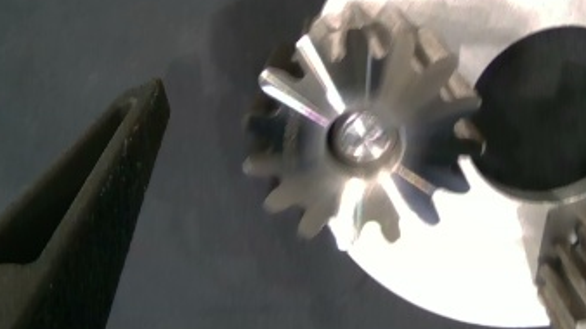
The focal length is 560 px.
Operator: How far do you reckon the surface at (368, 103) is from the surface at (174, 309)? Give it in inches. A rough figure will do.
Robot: Approx. 4in.
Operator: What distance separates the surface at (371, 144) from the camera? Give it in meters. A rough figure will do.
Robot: Approx. 0.12m.
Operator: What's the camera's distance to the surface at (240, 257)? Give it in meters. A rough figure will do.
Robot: Approx. 0.18m.
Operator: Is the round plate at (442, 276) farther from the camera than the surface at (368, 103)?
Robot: Yes.
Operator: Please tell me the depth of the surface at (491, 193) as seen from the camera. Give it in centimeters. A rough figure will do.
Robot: Approx. 16cm.
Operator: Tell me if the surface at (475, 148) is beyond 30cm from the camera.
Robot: No.
